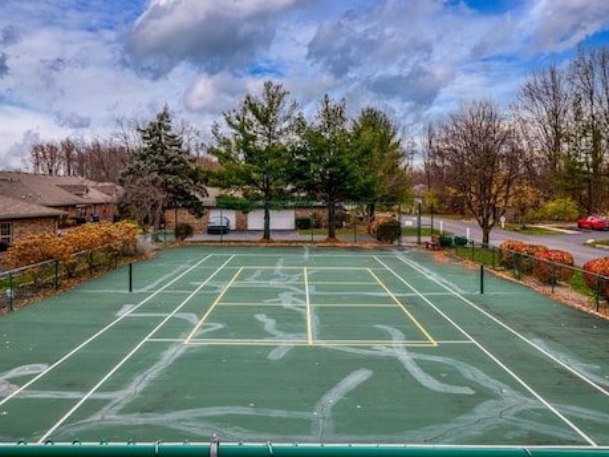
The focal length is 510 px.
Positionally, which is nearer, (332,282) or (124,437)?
(124,437)

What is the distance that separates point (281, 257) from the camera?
102ft

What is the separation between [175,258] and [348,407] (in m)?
22.7

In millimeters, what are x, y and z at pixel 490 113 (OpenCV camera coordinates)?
(12952, -8016, 35435)

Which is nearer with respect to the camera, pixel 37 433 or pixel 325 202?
pixel 37 433

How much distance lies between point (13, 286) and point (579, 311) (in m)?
20.9

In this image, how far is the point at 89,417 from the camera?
869 centimetres

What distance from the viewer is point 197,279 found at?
22759mm

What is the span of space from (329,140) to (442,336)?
2596 cm

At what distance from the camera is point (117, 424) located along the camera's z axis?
846 cm

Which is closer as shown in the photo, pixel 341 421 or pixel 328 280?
pixel 341 421

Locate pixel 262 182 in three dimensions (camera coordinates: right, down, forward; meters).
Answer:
(-3.26, -3.51, 39.06)

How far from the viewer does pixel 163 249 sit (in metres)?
34.6

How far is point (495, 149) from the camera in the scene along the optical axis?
32.7 m

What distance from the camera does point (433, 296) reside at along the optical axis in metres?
19.3

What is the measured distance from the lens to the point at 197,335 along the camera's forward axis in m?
13.8

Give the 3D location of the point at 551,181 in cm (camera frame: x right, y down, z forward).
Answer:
(2873, -551, 5943)

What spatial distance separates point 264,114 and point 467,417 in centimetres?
3205

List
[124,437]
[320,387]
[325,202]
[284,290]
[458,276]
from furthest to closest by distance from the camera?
[325,202], [458,276], [284,290], [320,387], [124,437]

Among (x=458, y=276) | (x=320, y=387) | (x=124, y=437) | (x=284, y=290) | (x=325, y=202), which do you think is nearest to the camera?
(x=124, y=437)

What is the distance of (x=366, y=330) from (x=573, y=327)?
19.8 ft

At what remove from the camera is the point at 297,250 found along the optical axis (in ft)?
114

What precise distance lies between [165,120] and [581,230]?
39845 millimetres
